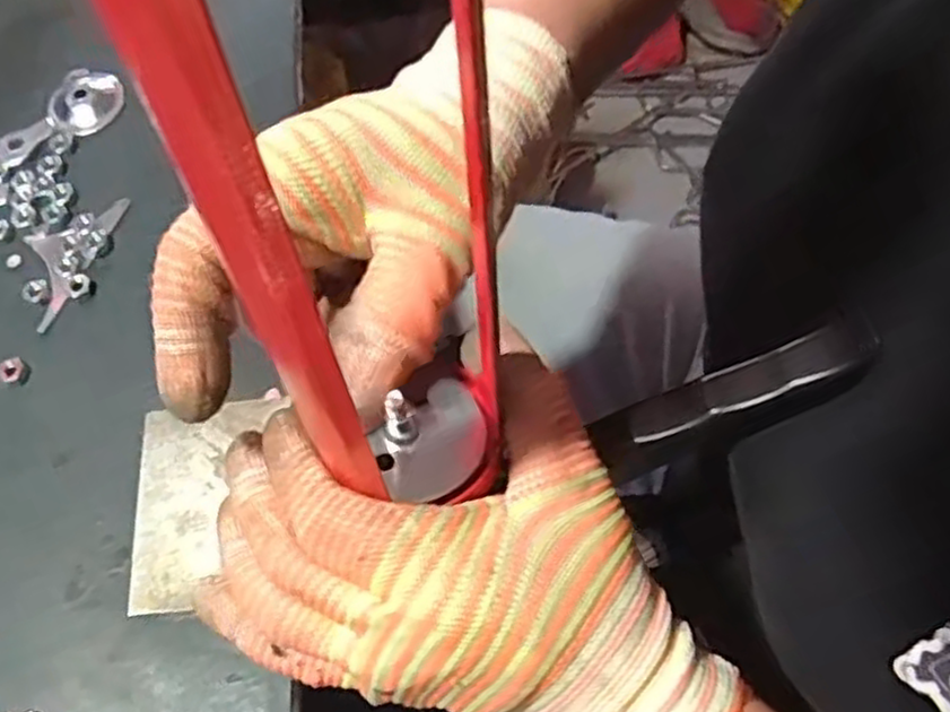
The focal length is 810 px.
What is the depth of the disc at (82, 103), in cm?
36.1
